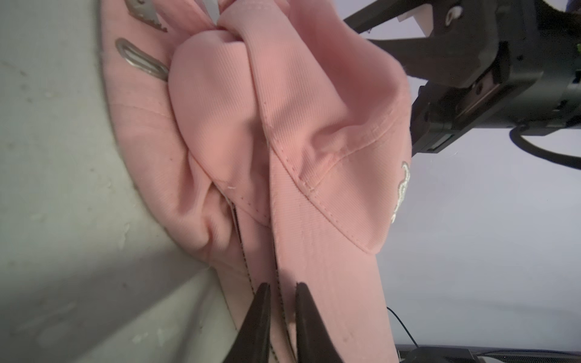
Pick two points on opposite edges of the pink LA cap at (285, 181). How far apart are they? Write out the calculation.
True size: about 13.0 cm
Edge pixels: (135, 181), (407, 181)
Apparent size = 407 - 135 = 272 px
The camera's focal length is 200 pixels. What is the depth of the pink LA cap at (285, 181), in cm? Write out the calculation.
Depth = focal length * true size / apparent size = 200 * 13.0 / 272 = 9.6 cm
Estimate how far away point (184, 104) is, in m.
0.094
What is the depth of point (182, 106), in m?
0.095
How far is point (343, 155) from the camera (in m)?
0.098
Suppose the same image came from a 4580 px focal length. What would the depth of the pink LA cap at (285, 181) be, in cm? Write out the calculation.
Depth = focal length * true size / apparent size = 4580 * 13.0 / 272 = 218.9 cm
